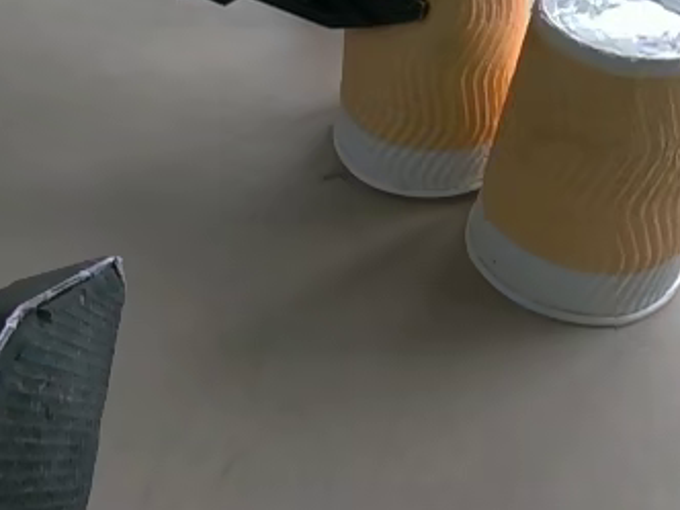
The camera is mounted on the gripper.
proximity winner the spot at (310, 336) vs the spot at (580, 494)	spot at (580, 494)
straight-line distance the spot at (277, 240) to the spot at (580, 494) (cm)	12
the spot at (478, 244) observed depth (cm)	26
the spot at (625, 441) z distance from camera (cm)	21
